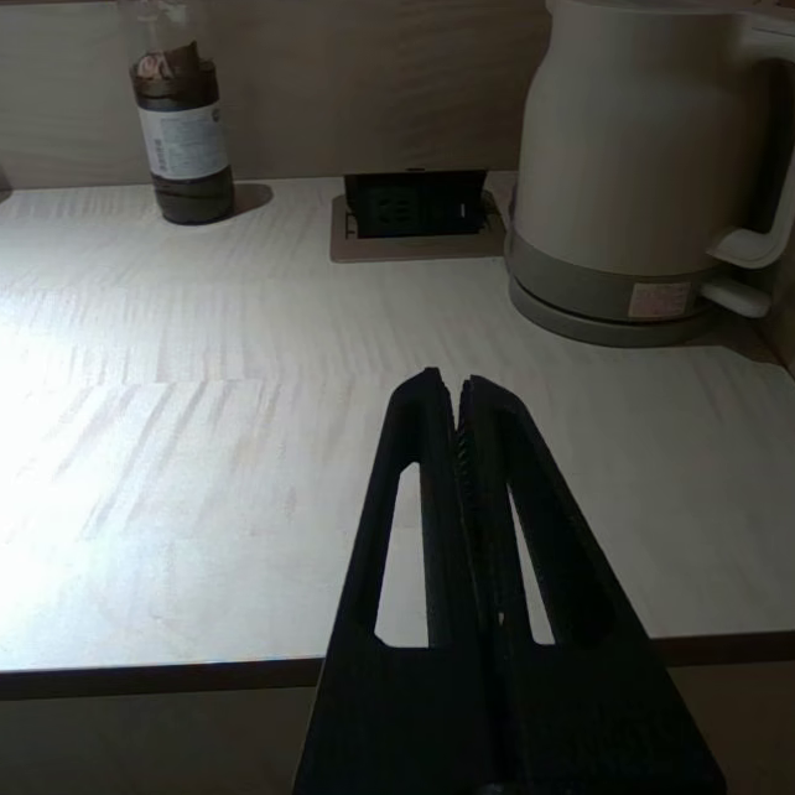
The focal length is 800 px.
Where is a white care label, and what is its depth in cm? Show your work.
Position in the image: (182, 134)
Opposite edges: (146, 147), (221, 132)
Size in the image = √((221 − 146)² + (147 − 132)²) = 76 px
Physical size ≈ 6.0 cm
Depth = focal length × physical size / size in the image = 800 × 6.0 / 76 = 63.2 cm
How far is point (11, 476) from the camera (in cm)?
41.2
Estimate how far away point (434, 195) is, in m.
0.633
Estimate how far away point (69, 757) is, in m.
0.345
